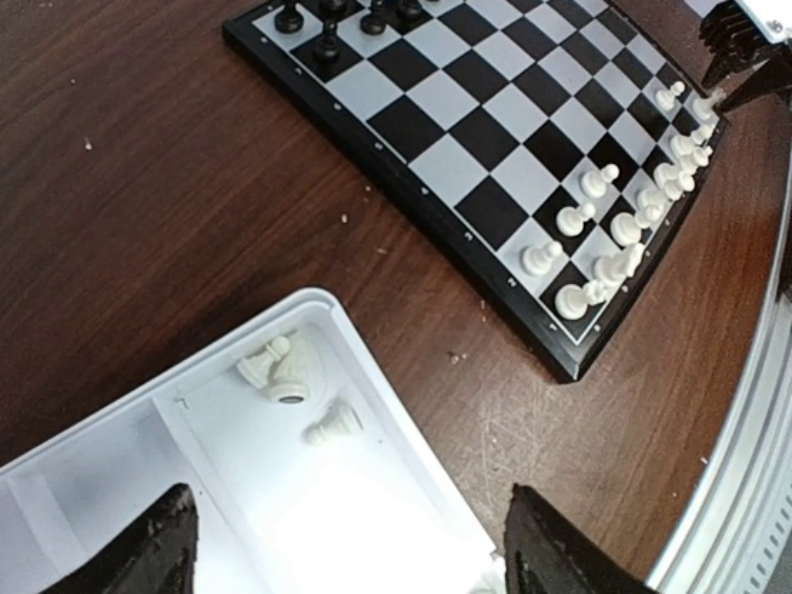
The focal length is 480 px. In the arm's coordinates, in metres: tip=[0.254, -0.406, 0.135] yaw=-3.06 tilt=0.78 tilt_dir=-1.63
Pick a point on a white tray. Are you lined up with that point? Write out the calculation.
White tray: at (356, 514)
Where the gripper would land, going straight down: (317, 470)
Offset right in the picture ≈ 0.018 m
Offset up in the picture ≈ -0.022 m
Picture right, in the arm's axes = (cos(yaw), sin(yaw)) = (cos(-3.06), sin(-3.06)) = (-0.997, -0.082)
Picture up, in the arm's axes = (-sin(yaw), cos(yaw)) = (0.082, -0.997)
Move = offset right · picture right + offset up · picture up = 0.018 · (-0.997, -0.082) + (-0.022) · (0.082, -0.997) = (-0.020, 0.020) m
Goal = tip + move = (0.254, -0.406) + (-0.020, 0.020) = (0.234, -0.386) m
Length of the move = √((-0.020)² + 0.020²) = 0.028 m
Lined up (within 0.02 m)? 0.028 ≥ 0.02, so no
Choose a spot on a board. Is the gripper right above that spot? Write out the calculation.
Board: at (475, 112)
Where the gripper would land, going straight down: (317, 470)
Offset right in the picture ≈ 0.084 m
Offset up in the picture ≈ 0.188 m
Picture right, in the arm's axes = (cos(yaw), sin(yaw)) = (cos(-3.06), sin(-3.06)) = (-0.997, -0.082)
Picture up, in the arm's axes = (-sin(yaw), cos(yaw)) = (0.082, -0.997)
Move = offset right · picture right + offset up · picture up = 0.084 · (-0.997, -0.082) + 0.188 · (0.082, -0.997) = (-0.068, -0.194) m
Goal = tip + move = (0.254, -0.406) + (-0.068, -0.194) = (0.186, -0.600) m
Length of the move = √((-0.068)² + (-0.194)²) = 0.206 m
Lined up (within 0.02 m)? 0.206 ≥ 0.02, so no
